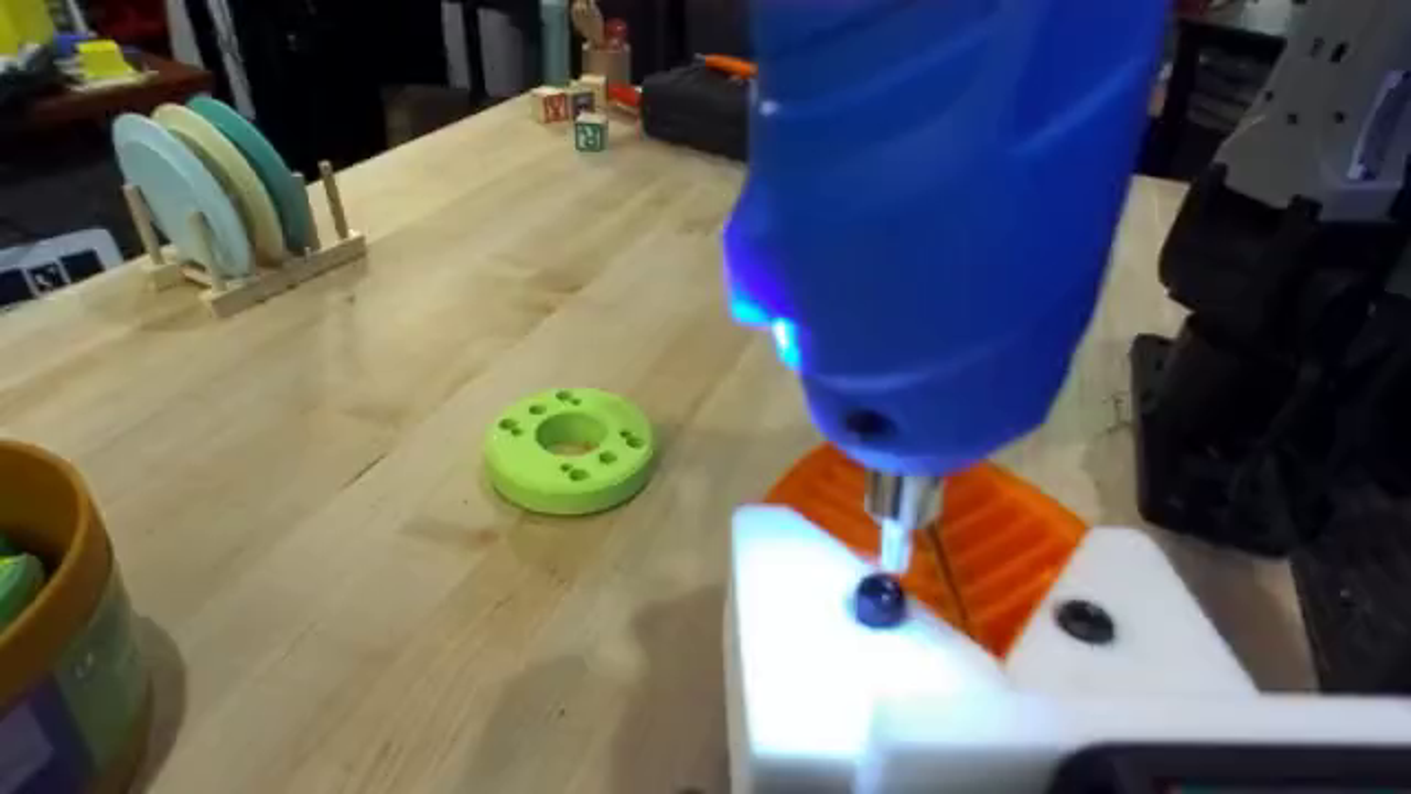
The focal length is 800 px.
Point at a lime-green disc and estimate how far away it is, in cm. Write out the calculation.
Pixel: (569, 448)
Opposite edges: (486, 452), (653, 452)
Size in pixels = 653 − 486 = 167 px
Real size ≈ 8.5 cm
Distance = focal length × real size ÷ size in pixels = 800 × 8.5 ÷ 167 = 40.7 cm
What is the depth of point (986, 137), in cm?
7.4
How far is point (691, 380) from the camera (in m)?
0.502
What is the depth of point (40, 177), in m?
1.294
